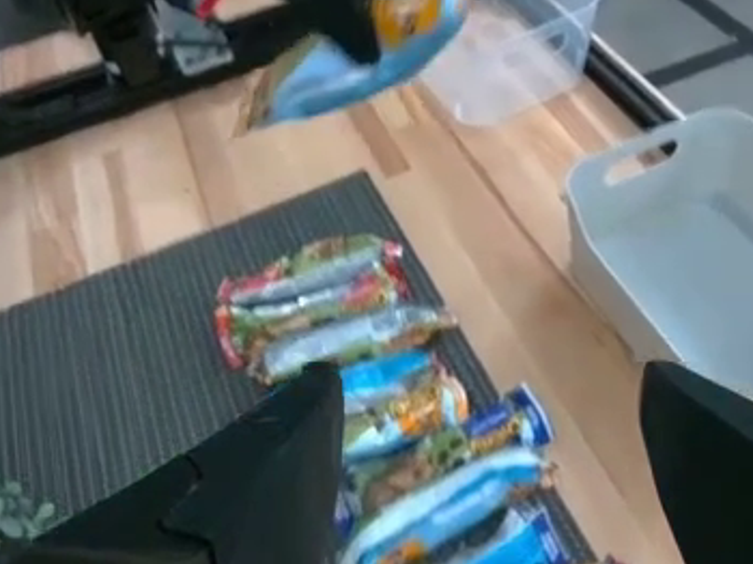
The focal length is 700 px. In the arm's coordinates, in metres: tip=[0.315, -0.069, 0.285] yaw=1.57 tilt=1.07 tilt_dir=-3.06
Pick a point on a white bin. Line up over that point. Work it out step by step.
White bin: at (749, 280)
Where the gripper would land: below the image
Offset right in the image ~ 0.159 m
Offset up in the image ~ 0.247 m
Image right, in the arm's axes = (cos(yaw), sin(yaw)) = (cos(1.57), sin(1.57)) = (0.001, 1.000)
Image up, in the arm's axes = (-sin(yaw), cos(yaw)) = (-1.000, 0.001)
Move = offset right * image right + offset up * image up = 0.159 * (0.001, 1.000) + 0.247 * (-1.000, 0.001) = (-0.247, 0.159) m
Target = tip + move = (0.315, -0.069) + (-0.247, 0.159) = (0.068, 0.090) m
Length of the move = sqrt((-0.247)**2 + 0.159**2) = 0.294 m
Lined up already (within 0.02 m)? 0.294 >= 0.02, so no
